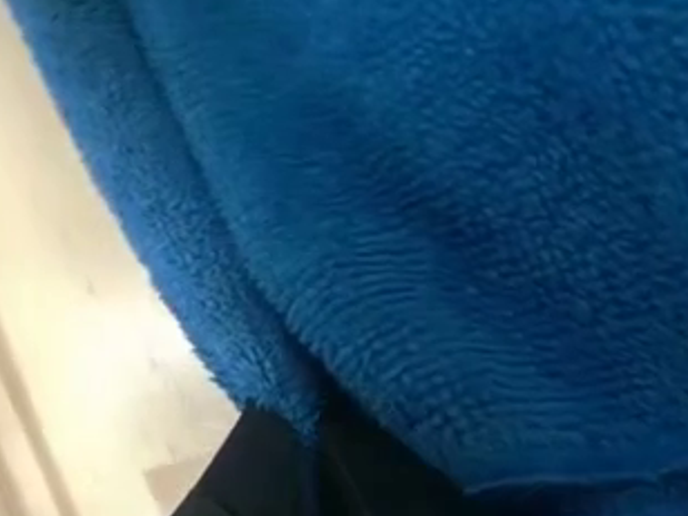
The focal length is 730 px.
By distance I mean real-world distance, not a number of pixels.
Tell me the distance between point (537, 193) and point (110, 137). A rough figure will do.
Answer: ~59 millimetres
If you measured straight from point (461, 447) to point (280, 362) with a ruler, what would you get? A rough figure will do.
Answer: ~25 millimetres
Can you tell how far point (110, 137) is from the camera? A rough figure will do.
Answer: ~105 millimetres
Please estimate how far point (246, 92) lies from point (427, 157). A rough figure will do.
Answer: ~27 millimetres
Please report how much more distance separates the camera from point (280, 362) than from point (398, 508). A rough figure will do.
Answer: ~26 millimetres
